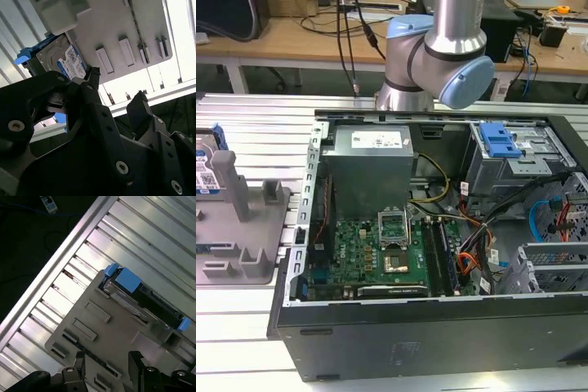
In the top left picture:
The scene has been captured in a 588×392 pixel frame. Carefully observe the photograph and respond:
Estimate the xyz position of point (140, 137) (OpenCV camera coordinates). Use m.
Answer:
(0.032, 0.029, 0.119)

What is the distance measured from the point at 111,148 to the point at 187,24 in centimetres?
31.3

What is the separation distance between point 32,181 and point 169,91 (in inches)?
14.34

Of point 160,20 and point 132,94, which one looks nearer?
point 160,20

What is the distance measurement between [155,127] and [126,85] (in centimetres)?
26.4

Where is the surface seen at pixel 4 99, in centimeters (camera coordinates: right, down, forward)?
(-4.1, 0.1, 7.2)

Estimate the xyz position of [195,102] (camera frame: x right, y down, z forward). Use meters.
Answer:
(0.835, 0.040, 1.334)

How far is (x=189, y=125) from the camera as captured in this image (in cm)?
146.7

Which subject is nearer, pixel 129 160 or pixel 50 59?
pixel 129 160

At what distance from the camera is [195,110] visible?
1376 mm

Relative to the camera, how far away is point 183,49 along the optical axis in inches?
12.26

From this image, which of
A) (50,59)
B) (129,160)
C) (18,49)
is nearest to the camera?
(129,160)

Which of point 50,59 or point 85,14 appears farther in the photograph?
point 85,14

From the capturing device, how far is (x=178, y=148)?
0.104m

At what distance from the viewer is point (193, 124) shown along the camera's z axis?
145.6 cm

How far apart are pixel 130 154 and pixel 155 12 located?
27.8 centimetres

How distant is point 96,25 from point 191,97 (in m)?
1.289

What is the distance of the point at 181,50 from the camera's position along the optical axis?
12.31 inches

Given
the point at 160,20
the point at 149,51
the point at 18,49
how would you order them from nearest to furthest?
the point at 160,20 < the point at 149,51 < the point at 18,49

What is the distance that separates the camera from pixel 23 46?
0.332 m

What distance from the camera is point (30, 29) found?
0.314 metres

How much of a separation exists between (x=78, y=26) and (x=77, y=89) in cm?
22.4

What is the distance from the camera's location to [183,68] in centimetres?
33.3
